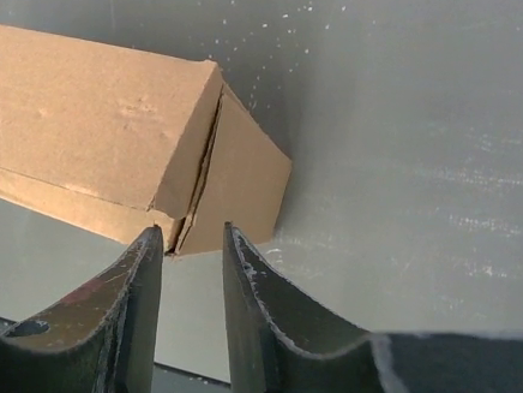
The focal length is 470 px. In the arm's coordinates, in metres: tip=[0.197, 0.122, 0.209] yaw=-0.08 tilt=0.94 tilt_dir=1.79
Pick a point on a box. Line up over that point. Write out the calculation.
Box: at (114, 142)
Spot straight below the gripper: (298, 202)
Gap right in the picture ~ -0.025 m
Gap up in the picture ~ 0.029 m
Picture right, in the arm's axes = (cos(yaw), sin(yaw)) = (cos(-0.08), sin(-0.08)) = (0.997, -0.080)
Picture up, in the arm's axes = (-sin(yaw), cos(yaw)) = (0.080, 0.997)
Move = gap right * picture right + gap up * picture up = -0.025 * (0.997, -0.080) + 0.029 * (0.080, 0.997) = (-0.023, 0.031) m
Target = tip + move = (0.197, 0.122) + (-0.023, 0.031) = (0.174, 0.153) m
Length of the move = sqrt((-0.023)**2 + 0.031**2) = 0.039 m
Lined up to begin with (within 0.02 m)? 0.039 >= 0.02, so no
